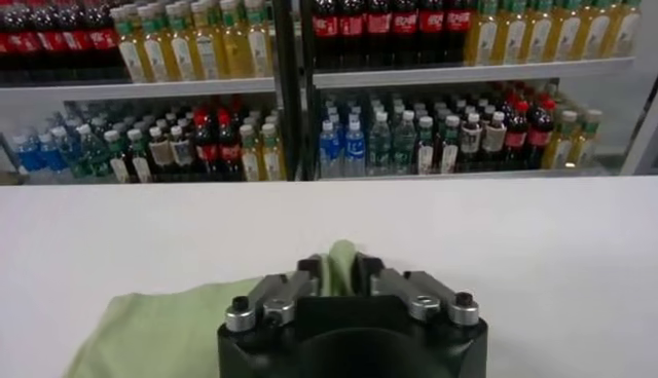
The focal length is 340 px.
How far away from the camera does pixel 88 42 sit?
3.073 ft

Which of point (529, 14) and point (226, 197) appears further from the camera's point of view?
point (529, 14)

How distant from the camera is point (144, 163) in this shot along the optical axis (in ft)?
3.610

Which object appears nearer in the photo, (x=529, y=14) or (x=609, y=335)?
(x=609, y=335)

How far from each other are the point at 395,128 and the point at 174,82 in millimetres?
655

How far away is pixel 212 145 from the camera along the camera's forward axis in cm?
107.4

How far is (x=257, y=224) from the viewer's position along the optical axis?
0.874 feet

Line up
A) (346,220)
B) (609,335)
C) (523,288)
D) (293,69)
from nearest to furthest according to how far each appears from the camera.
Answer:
(609,335)
(523,288)
(346,220)
(293,69)

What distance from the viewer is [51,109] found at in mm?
1277

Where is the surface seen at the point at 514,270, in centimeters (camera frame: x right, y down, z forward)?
(11.6, 5.0, 21.6)

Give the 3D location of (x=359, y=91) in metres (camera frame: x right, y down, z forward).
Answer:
(0.093, -0.358, 1.207)

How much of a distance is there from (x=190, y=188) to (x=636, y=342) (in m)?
0.331

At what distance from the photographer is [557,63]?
925mm

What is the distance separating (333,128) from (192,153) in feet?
1.510

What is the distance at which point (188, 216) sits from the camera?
280 mm

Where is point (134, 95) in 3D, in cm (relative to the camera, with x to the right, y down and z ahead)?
(-57.3, -28.2, 97.5)

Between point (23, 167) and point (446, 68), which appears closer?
point (446, 68)

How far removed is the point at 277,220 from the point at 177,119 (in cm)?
105.2

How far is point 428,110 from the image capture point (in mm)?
1166

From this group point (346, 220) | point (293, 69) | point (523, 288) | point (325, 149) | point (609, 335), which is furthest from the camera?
point (325, 149)

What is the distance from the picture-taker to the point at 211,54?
95.0 centimetres

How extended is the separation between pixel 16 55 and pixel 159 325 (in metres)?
1.195

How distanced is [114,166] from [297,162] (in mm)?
604
